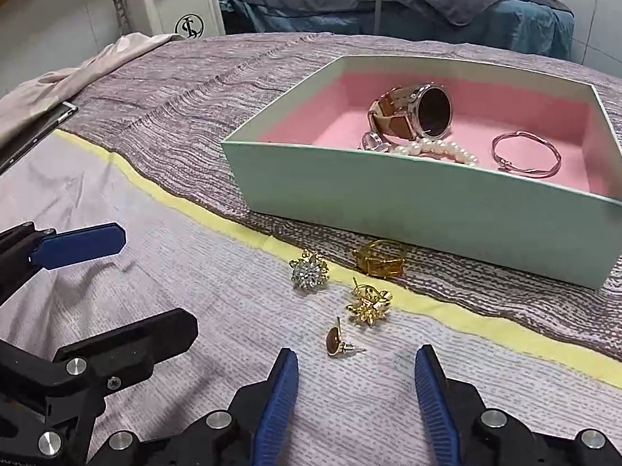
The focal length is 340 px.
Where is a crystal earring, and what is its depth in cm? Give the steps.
Position in the image: (308, 272)
Opposite edges: (294, 285), (323, 259)
Size in the image = sqrt((323 - 294)^2 + (285 - 259)^2) = 39 px
Physical size: about 1.8 cm
Distance = focal length * physical size / size in the image = 340 * 1.8 / 39 = 15.7 cm
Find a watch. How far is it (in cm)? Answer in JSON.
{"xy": [415, 113], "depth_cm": 20.4}
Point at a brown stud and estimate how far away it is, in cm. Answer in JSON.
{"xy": [336, 340], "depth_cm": 13.5}
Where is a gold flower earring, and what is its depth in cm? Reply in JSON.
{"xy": [369, 305], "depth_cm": 14.2}
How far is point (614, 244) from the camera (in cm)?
10.9
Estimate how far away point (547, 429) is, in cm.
9.8
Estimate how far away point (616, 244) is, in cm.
10.9
